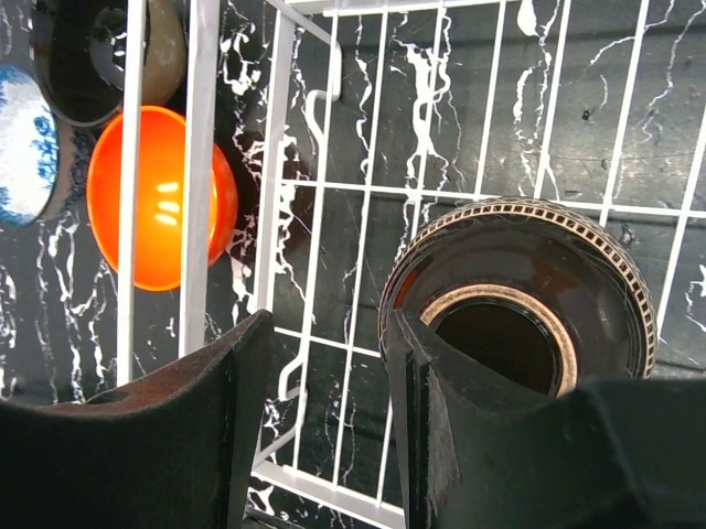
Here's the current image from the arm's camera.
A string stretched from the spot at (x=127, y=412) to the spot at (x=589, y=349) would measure 13.0 cm.
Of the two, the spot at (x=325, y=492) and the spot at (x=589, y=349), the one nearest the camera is the spot at (x=589, y=349).
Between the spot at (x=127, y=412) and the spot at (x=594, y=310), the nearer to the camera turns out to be the spot at (x=127, y=412).
